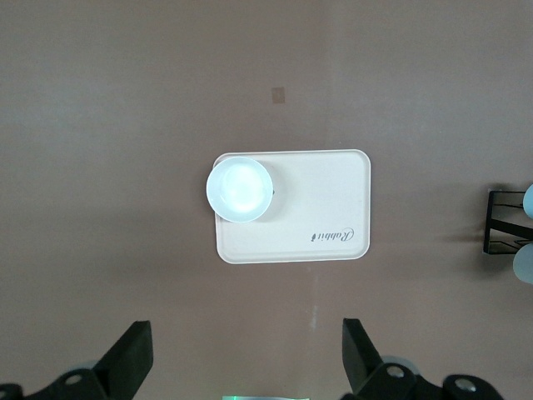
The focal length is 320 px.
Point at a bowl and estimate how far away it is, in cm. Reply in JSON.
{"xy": [239, 189], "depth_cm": 61.4}
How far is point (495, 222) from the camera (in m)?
0.630
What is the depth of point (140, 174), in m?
0.626
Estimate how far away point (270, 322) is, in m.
0.675
